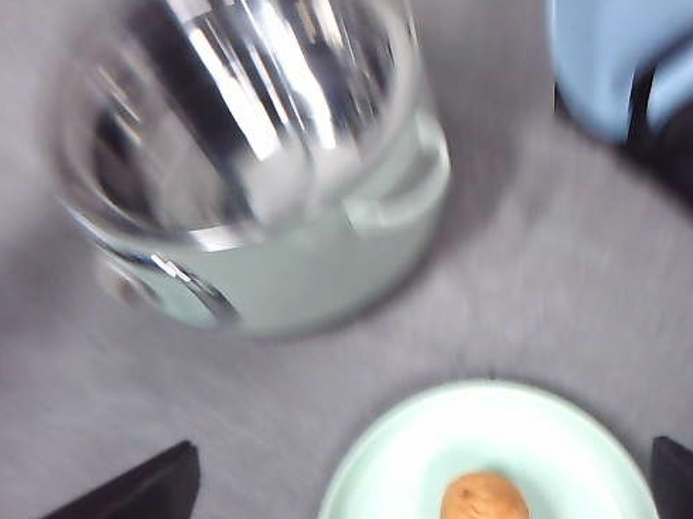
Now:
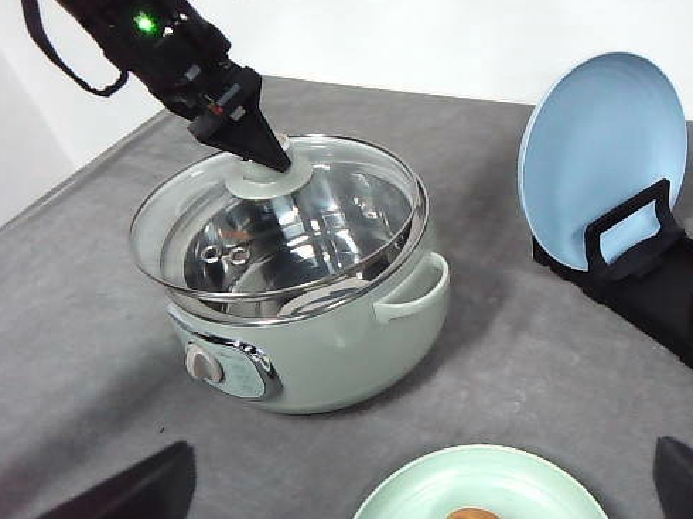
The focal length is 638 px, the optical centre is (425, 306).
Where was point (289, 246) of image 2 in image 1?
[229, 108]
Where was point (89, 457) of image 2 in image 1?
[13, 380]
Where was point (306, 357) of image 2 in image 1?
[263, 284]
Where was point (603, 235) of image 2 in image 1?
[652, 87]
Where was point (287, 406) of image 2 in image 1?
[246, 332]
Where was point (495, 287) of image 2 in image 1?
[505, 148]
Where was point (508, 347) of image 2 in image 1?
[521, 241]
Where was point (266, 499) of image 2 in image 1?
[231, 440]
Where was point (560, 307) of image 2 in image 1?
[588, 185]
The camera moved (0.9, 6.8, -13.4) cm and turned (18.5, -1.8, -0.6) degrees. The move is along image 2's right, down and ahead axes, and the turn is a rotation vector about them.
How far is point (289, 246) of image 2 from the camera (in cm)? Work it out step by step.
Match in image 1: (229, 108)
Lens distortion: small
Without the rotation = (229, 108) rotated by (-18.5, 1.8, 0.6) degrees = (260, 319)
Shift in y = 319 − 246 = 73 px
Pixels from centre = 319 − 306 = 13 px
Depth = (focal length × move down − pixels from centre × move ahead) / shift = (638 × 6.8 − 13 × (-13.4)) / 73 = (4338.4 − (-174.2)) / 73 = 4512.6 / 73 = 61.8 cm
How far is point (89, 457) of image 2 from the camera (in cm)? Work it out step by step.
Match in image 1: (13, 380)
Lens distortion: small
Without the rotation = (13, 380) rotated by (-18.5, 1.8, 0.6) degrees = (2, 596)
Shift in y = 596 − 457 = 139 px
Pixels from centre = 596 − 306 = 290 px
Depth = (focal length × move down − pixels from centre × move ahead) / shift = (638 × 6.8 − 290 × (-13.4)) / 139 = (4338.4 − (-3886)) / 139 = 8224.4 / 139 = 59.2 cm
